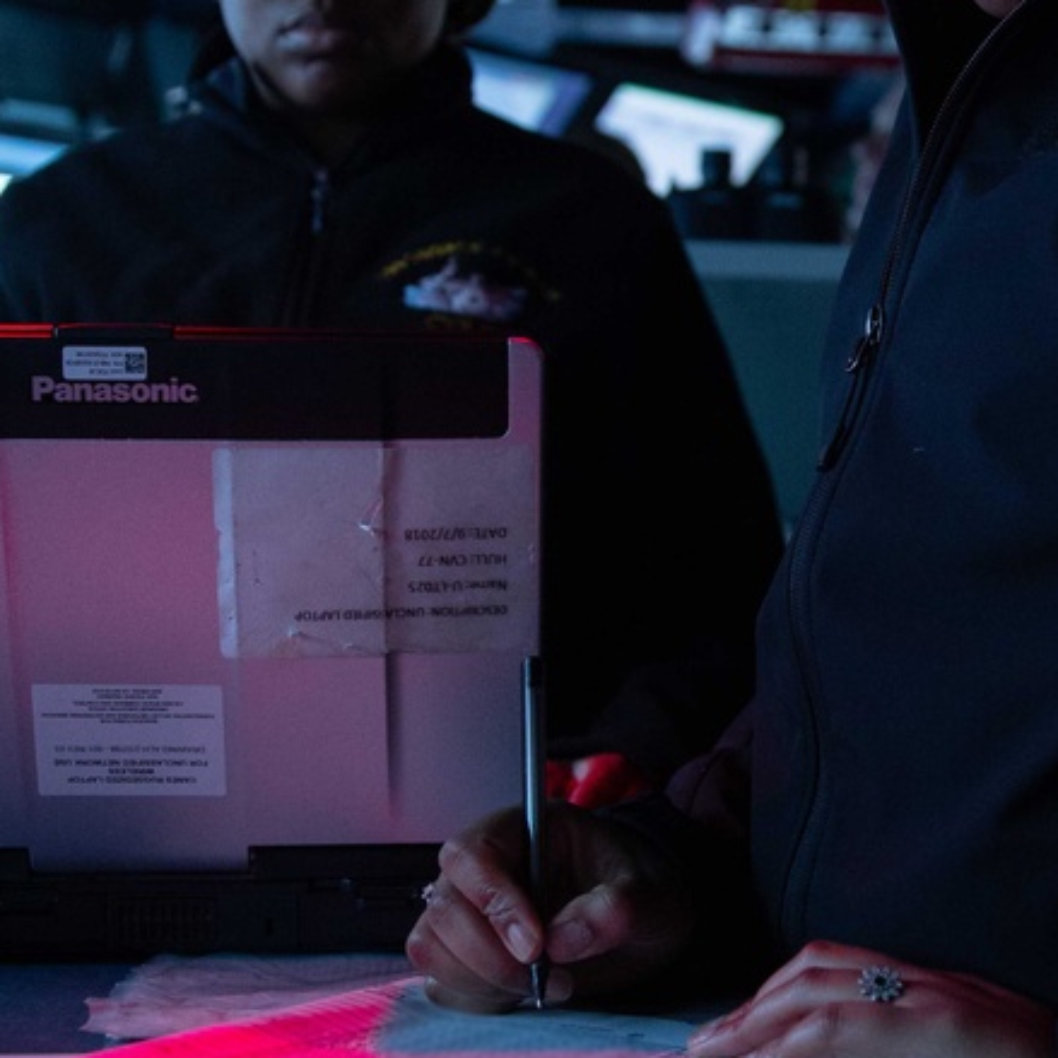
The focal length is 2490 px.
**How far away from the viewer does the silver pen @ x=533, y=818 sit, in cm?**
95.7 centimetres

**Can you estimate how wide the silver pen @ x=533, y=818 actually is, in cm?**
0.9 centimetres

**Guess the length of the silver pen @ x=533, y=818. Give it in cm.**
14.2 centimetres

